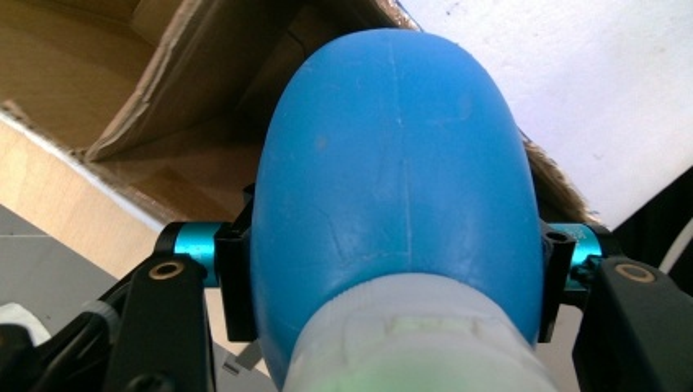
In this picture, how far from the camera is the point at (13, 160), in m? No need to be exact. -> It's roughly 0.30 m from the lens.
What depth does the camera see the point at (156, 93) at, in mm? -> 111 mm, roughly.
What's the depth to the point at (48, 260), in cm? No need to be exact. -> That's 111 cm.
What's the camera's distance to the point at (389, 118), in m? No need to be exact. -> The camera is 0.07 m from the point at (389, 118).
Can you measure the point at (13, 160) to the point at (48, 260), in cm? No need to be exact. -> About 107 cm.
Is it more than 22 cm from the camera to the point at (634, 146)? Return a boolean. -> true
